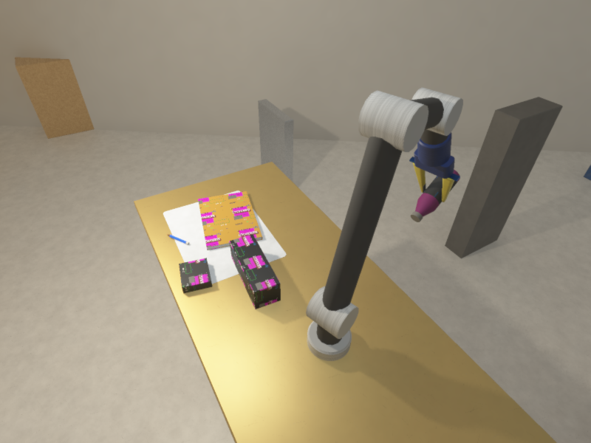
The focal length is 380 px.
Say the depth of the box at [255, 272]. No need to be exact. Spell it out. ninety-seven centimetres
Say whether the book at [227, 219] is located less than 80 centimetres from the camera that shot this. nope
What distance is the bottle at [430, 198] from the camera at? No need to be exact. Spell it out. one hundred one centimetres
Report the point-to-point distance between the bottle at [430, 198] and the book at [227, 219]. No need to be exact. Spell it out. sixty-two centimetres
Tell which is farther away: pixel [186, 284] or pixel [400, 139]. pixel [186, 284]
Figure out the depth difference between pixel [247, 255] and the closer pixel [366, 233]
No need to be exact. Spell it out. thirty-two centimetres
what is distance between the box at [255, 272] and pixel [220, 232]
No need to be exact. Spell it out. twenty-six centimetres
